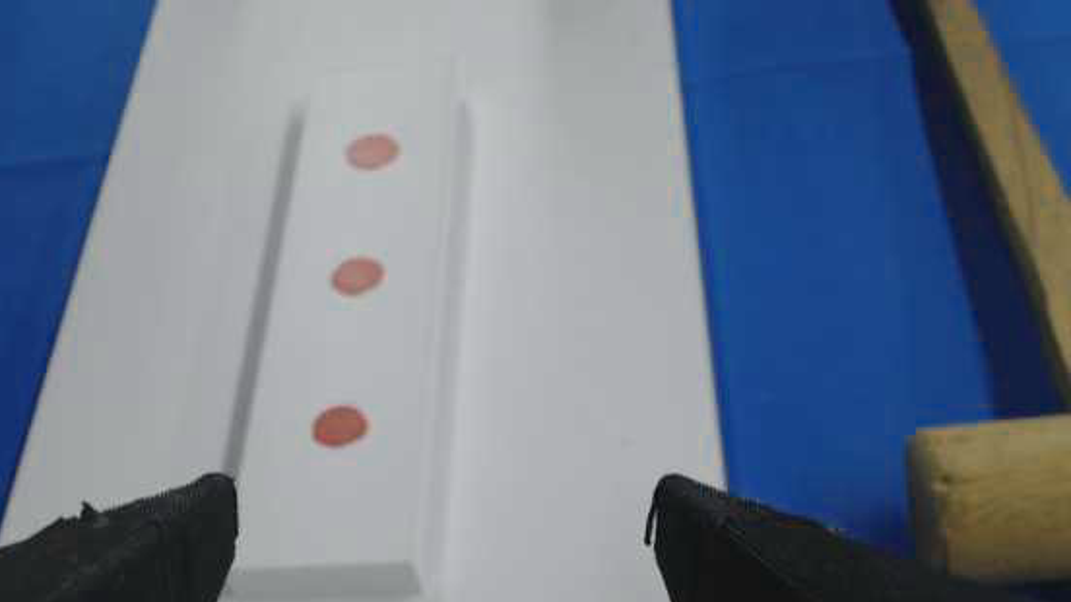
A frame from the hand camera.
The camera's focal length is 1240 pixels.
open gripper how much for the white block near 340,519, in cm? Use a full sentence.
The real width of the white block near 340,519 is roughly 6.2 centimeters.

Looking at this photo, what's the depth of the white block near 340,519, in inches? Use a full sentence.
Along the camera's viewing axis, the white block near 340,519 is 14.1 inches out.

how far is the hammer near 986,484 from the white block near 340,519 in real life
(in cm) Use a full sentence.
The vector from the white block near 340,519 to the hammer near 986,484 has a length of 17.3 centimeters.

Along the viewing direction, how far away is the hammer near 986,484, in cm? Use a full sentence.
The hammer near 986,484 has a depth from the camera of 30.9 centimeters.

